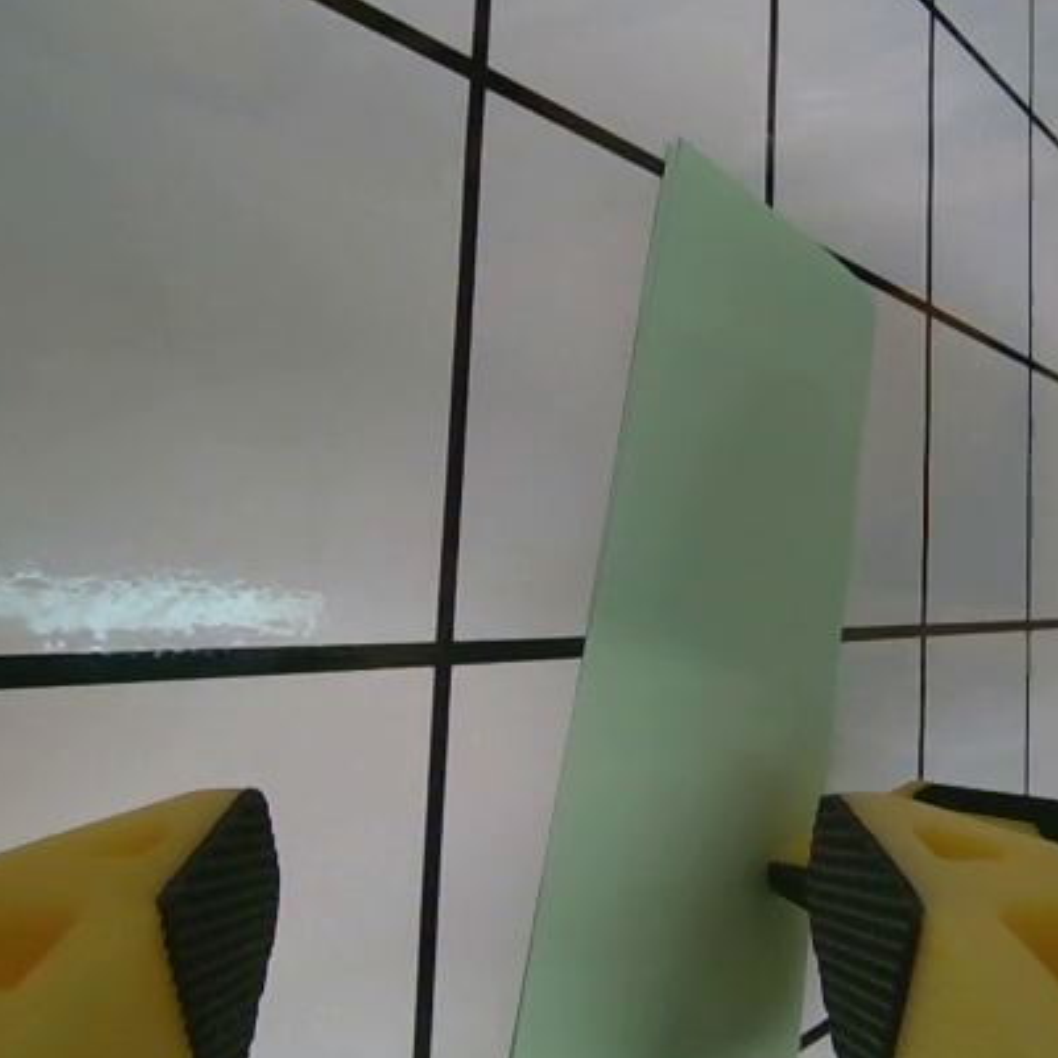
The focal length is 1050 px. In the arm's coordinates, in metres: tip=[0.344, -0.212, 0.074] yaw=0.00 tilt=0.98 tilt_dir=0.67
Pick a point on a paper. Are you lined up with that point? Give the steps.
Paper: pixel (716, 616)
Where the gripper would land if lowered vertically: (167, 745)
Error right in the image: about 0.132 m
Error up in the image: about 0.010 m
Image right, in the arm's axes = (cos(yaw), sin(yaw)) = (cos(0.00), sin(0.00)) = (1.000, 0.000)
Image up, in the arm's axes = (-sin(yaw), cos(yaw)) = (0.000, 1.000)
Move = error right * image right + error up * image up = 0.132 * (1.000, 0.000) + 0.010 * (0.000, 1.000) = (0.132, 0.010) m
New position = tip + move = (0.344, -0.212) + (0.132, 0.010) = (0.476, -0.202) m
Distance to move = sqrt(0.132^2 + 0.010^2) = 0.132 m
Lined up (within 0.02 m)? 0.132 >= 0.02, so no
